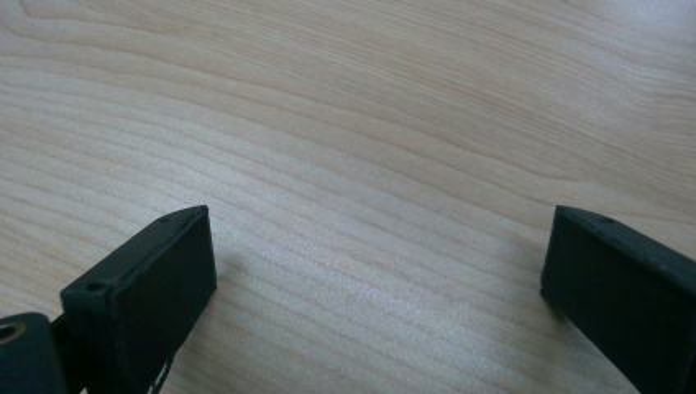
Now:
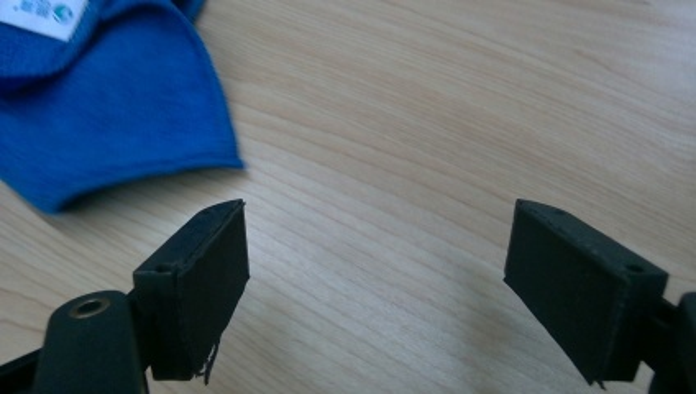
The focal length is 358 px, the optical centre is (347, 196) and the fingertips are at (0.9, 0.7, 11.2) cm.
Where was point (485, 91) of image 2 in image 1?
[434, 30]
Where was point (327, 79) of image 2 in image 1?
[256, 26]
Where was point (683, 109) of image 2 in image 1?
[643, 40]
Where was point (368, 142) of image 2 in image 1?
[306, 92]
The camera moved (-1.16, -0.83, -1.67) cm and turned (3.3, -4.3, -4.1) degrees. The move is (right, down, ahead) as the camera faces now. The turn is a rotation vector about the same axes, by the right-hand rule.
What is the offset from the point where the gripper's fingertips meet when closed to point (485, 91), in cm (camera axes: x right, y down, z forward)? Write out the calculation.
Match in image 1: (434, 30)
Lens distortion: small
With the camera's turn undone = (434, 30) rotated by (-3.3, 4.3, 4.1) degrees = (472, 59)
Disparity in y = 59 − 91 = -32 px
Pixels from centre = 59 − 196 = -137 px
Depth = (focal length × move down − pixels from centre × move ahead) ÷ disparity = (358 × (-0.83) − (-137) × (-1.67)) ÷ (-32) = (-297.14 − 228.79) ÷ (-32) = -525.93 ÷ (-32) = 16.4 cm
Right of the camera = (x − centre x) × depth ÷ focal length = (485 − 347) × 16.4 ÷ 358 = 6.3 cm
Down from the camera = (y − centre y) × depth ÷ focal length = (91 − 196) × 16.4 ÷ 358 = -4.8 cm
Offset = (right, down, depth) − fingertips = (6.3, -4.8, 16.4) − (0.9, 0.7, 11.2) = (5.4, -5.5, 5.2) cm
If I closed now, would that point be between the fingertips? no
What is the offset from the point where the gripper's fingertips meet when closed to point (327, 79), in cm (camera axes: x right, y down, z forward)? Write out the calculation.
Match in image 1: (256, 26)
Lens distortion: small
With the camera's turn undone = (256, 26) rotated by (-3.3, 4.3, 4.1) degrees = (297, 48)
Disparity in y = 48 − 79 = -31 px
Pixels from centre = 48 − 196 = -148 px
Depth = (focal length × move down − pixels from centre × move ahead) ÷ disparity = (358 × (-0.83) − (-148) × (-1.67)) ÷ (-31) = (-297.14 − 247.16) ÷ (-31) = -544.3 ÷ (-31) = 17.6 cm
Right of the camera = (x − centre x) × depth ÷ focal length = (327 − 347) × 17.6 ÷ 358 = -1.0 cm
Down from the camera = (y − centre y) × depth ÷ focal length = (79 − 196) × 17.6 ÷ 358 = -5.8 cm
Offset = (right, down, depth) − fingertips = (-1.0, -5.8, 17.6) − (0.9, 0.7, 11.2) = (-1.9, -6.5, 6.4) cm
If I closed now, would that point be between the fingertips? no
